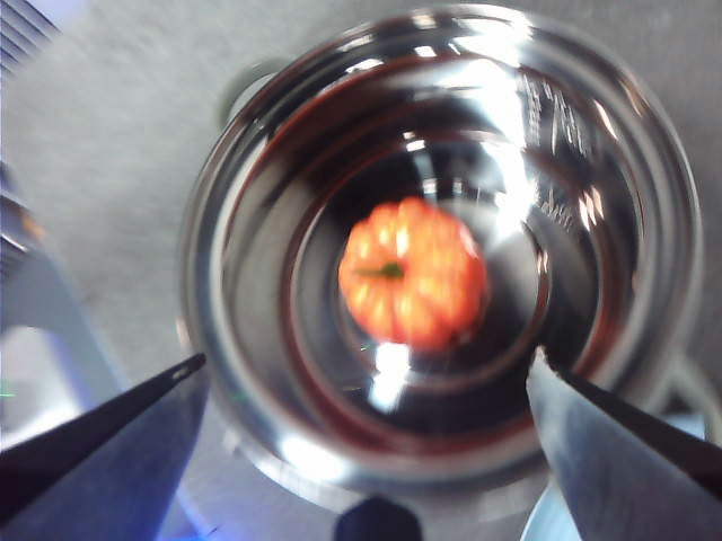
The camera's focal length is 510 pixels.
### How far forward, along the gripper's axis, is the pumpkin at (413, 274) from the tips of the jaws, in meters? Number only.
0.116

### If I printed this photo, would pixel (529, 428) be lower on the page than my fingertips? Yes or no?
Yes

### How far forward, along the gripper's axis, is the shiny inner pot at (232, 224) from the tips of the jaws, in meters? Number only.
0.145

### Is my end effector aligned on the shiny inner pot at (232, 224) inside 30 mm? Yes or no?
No

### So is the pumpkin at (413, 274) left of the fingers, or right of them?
right

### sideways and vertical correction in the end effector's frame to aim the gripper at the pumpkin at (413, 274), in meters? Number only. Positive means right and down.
[0.022, 0.020]

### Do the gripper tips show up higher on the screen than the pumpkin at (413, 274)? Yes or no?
No

